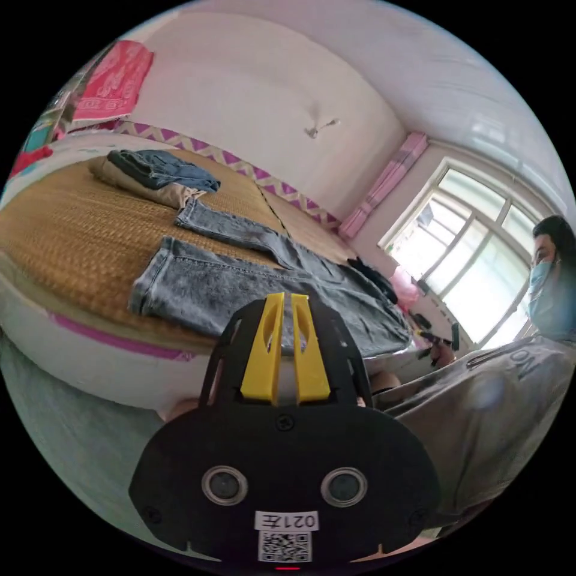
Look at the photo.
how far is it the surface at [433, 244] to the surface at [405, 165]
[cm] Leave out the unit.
176.8
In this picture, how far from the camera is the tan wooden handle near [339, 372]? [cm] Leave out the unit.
not in the image
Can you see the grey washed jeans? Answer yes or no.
yes
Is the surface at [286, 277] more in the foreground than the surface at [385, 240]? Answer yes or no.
yes
